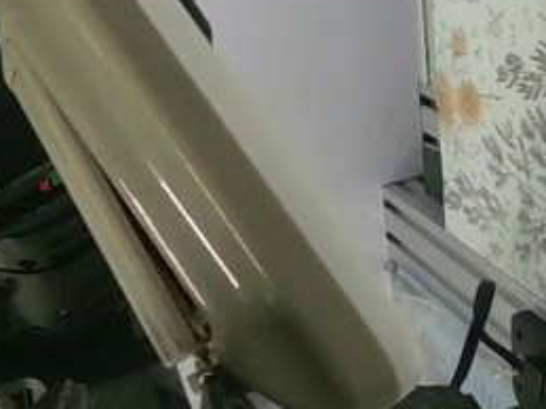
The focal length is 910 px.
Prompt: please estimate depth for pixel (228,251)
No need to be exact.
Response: 125 millimetres.

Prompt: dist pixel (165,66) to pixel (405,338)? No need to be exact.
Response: 50 millimetres.

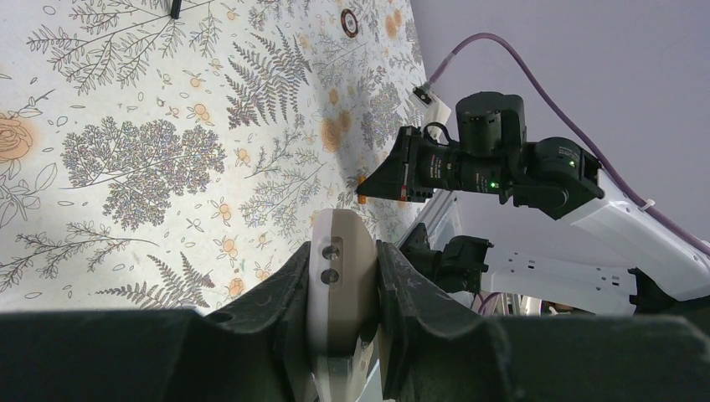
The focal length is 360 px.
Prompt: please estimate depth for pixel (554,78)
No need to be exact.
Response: 669 millimetres.

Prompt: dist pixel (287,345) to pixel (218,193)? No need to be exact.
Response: 306 millimetres.

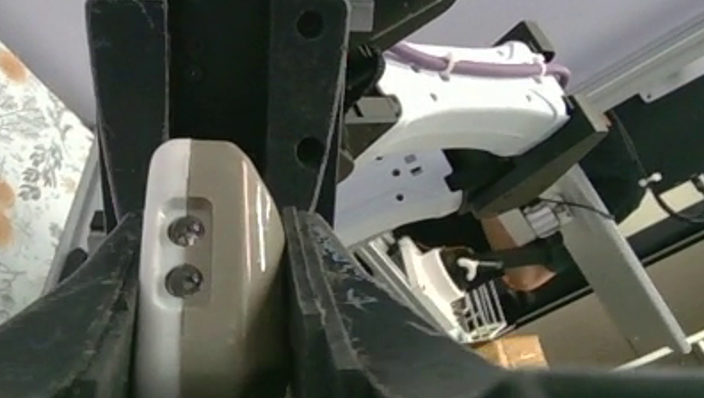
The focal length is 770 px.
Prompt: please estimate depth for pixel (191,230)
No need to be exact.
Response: 107 millimetres.

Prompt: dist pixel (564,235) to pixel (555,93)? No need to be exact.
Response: 630 millimetres.

